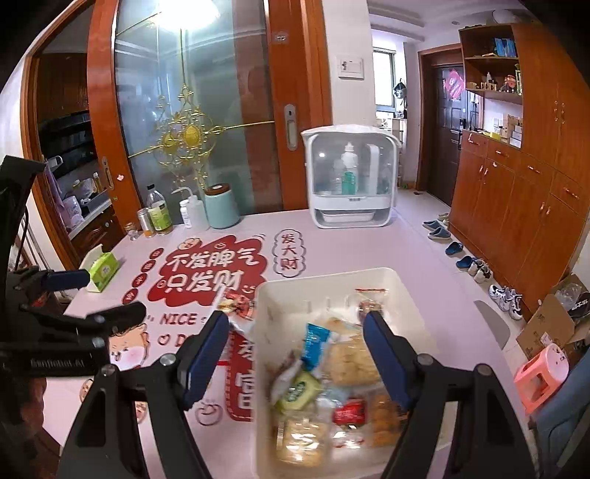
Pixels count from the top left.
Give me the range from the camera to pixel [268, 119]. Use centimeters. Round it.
65
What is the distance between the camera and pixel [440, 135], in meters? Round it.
2.27
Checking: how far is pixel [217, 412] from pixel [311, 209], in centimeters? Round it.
55
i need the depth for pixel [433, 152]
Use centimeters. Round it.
253
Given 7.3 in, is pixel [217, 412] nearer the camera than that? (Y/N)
N.
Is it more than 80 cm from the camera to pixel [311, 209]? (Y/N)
N.
